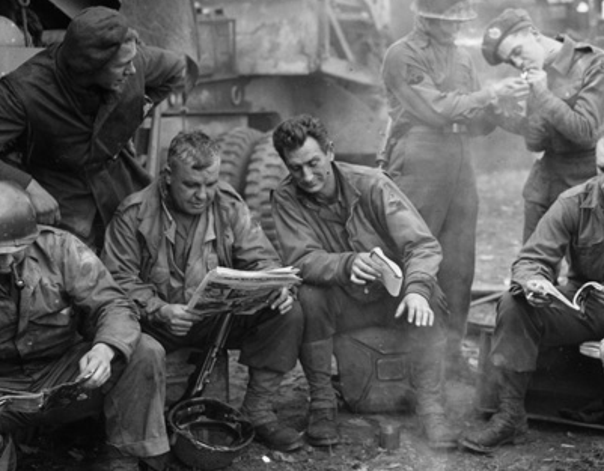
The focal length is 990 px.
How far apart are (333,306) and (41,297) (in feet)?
4.96

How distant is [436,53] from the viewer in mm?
5643

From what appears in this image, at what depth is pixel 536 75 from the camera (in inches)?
207

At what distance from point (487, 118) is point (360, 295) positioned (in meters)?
1.42

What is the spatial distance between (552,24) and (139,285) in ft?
43.1

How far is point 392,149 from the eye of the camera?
584cm

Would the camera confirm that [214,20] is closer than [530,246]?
No

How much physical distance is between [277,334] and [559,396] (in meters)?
1.48

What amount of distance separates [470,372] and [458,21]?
206 cm

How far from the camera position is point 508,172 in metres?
14.1

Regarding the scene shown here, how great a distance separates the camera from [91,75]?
4502 millimetres

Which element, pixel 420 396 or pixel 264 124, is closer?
pixel 420 396

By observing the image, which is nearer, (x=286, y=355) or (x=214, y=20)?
(x=286, y=355)

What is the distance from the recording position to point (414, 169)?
5657 mm

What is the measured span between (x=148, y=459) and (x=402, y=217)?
1.72 meters

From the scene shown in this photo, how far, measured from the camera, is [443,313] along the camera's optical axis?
519 cm

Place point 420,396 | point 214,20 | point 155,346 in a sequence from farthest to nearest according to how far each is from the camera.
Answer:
point 214,20 → point 420,396 → point 155,346

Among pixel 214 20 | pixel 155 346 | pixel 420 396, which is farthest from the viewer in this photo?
pixel 214 20

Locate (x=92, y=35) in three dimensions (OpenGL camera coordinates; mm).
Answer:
(-915, 879, -4395)

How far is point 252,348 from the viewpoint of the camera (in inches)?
189

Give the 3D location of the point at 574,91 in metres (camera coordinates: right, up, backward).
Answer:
(1.52, 0.81, -5.43)

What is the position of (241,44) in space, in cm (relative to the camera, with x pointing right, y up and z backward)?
(-51, 162, -840)

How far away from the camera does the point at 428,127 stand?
222 inches
